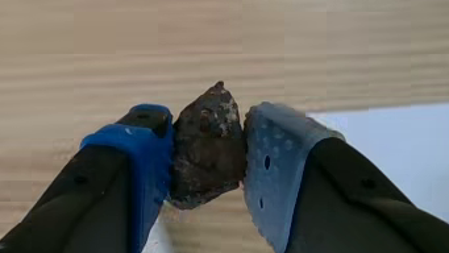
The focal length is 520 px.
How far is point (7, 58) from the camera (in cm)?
21.0
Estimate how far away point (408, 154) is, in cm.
19.2
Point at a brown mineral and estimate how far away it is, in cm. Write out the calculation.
Location: (207, 146)
Edges: (174, 143), (244, 148)
Size in the image = sqrt((244 - 174)^2 + (148 - 143)^2) = 70 px
Actual size ≈ 1.8 cm
Distance from the camera = focal length * actual size / size in the image = 520 * 1.8 / 70 = 13.4 cm
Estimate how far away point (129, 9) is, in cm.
20.5
